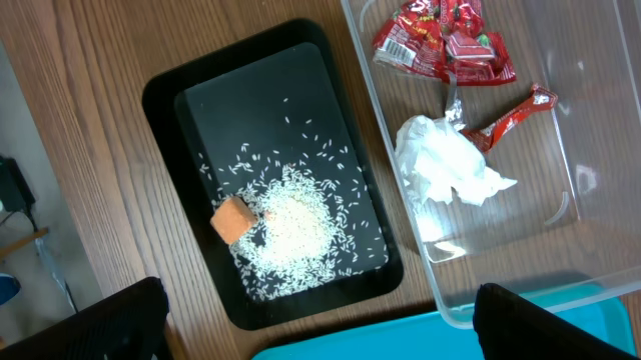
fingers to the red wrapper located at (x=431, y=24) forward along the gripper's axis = 26 centimeters.
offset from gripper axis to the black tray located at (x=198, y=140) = 13 centimeters to the left, then 4 centimeters down.
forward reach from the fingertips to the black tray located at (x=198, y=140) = 26 centimeters.
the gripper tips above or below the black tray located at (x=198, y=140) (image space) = Below.
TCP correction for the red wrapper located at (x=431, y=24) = 10 centimeters to the right, then 7 centimeters up.
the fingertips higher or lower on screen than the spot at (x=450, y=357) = Higher.
